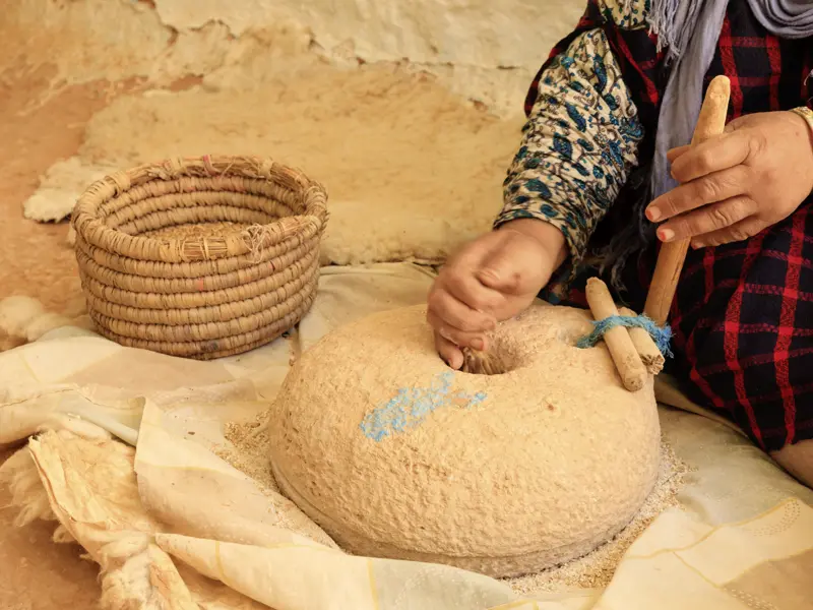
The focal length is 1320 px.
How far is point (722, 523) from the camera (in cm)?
133.5
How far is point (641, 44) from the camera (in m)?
1.44
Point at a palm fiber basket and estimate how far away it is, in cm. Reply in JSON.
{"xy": [199, 254], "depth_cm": 156.2}
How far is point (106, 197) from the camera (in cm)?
168.5
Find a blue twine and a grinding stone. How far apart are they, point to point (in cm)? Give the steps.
Blue twine: at (629, 323), depth ≈ 138.2 cm
Grinding stone: at (465, 443), depth ≈ 126.9 cm
Gap in the image plane ≈ 21.0 cm
Depth gap = 138.2 - 126.9 = 11.3 cm
Straight-line distance = √(gap in the image plane² + depth gap²) = √(21.0² + 11.3²) = 23.8 cm
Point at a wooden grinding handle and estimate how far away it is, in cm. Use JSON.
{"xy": [682, 245], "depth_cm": 136.4}
